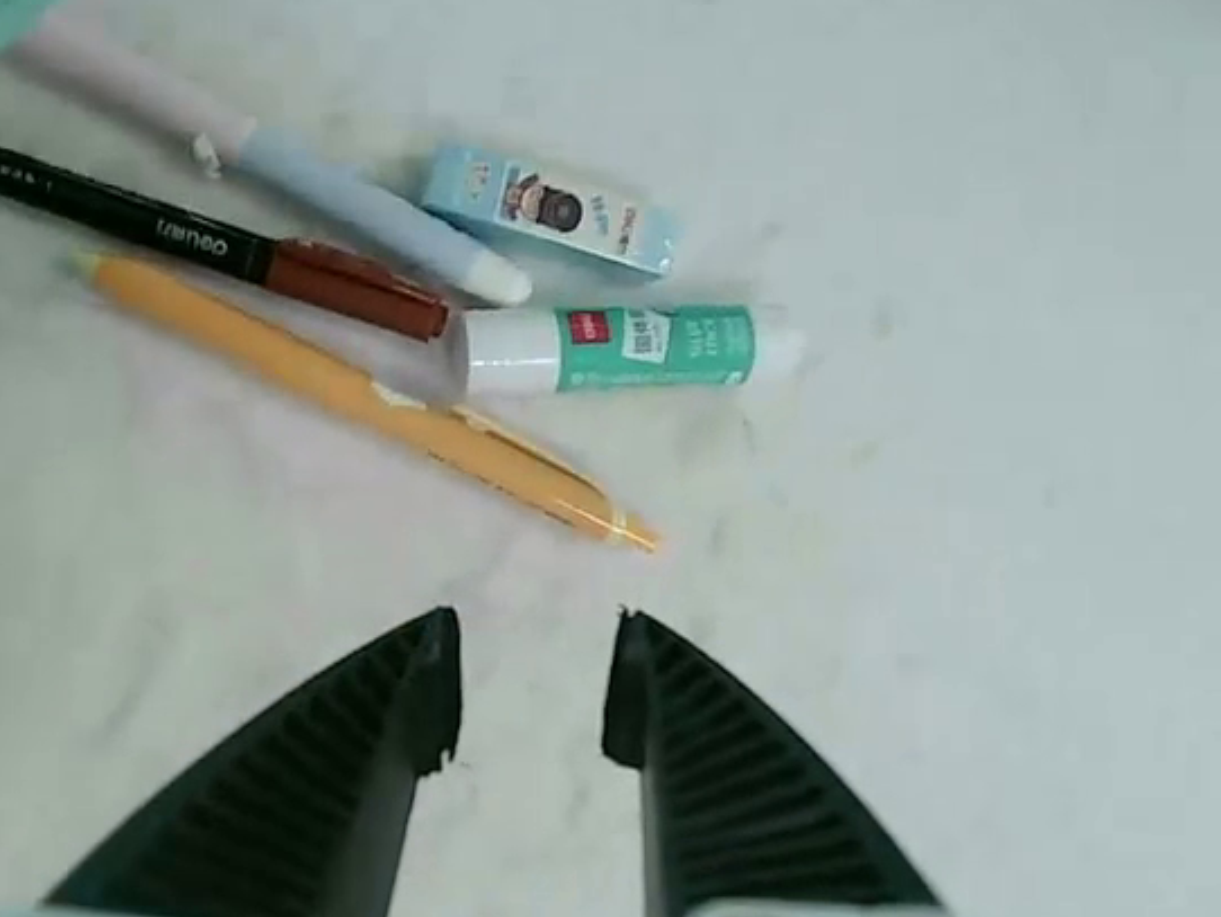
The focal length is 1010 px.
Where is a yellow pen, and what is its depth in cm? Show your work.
Position in the image: (366, 395)
Opposite edges: (77, 259), (657, 534)
Size in the image = √((657 - 77)² + (534 - 259)²) = 642 px
True size ≈ 15.6 cm
Distance = focal length × true size / size in the image = 1010 × 15.6 / 642 = 24.5 cm
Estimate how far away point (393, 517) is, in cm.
25.0
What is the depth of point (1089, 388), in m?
0.31
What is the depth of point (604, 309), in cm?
26.0
